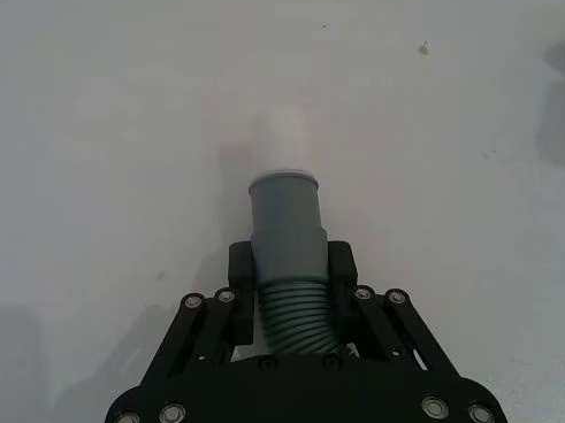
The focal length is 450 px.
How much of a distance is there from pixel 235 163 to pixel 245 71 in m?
0.056

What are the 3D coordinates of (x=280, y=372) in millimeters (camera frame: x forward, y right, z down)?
(105, -1, 37)

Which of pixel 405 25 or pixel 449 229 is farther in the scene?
pixel 405 25

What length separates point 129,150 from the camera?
0.218 m

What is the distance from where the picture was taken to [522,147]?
19.3 cm

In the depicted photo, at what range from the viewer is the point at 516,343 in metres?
0.156

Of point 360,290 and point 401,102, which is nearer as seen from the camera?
point 360,290

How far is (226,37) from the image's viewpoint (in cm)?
24.8

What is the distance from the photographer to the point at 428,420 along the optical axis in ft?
0.303

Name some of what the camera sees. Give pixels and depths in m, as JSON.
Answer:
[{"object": "pipe", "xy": [294, 316], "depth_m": 0.147}]

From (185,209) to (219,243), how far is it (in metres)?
0.023

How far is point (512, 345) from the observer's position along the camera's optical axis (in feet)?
0.509

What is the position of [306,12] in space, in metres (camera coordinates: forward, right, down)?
(0.251, 0.013, -0.111)

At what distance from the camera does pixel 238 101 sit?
0.741 feet

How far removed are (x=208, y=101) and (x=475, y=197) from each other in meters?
0.133

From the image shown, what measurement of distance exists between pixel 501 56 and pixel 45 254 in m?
0.230

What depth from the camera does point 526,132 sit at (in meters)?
0.197
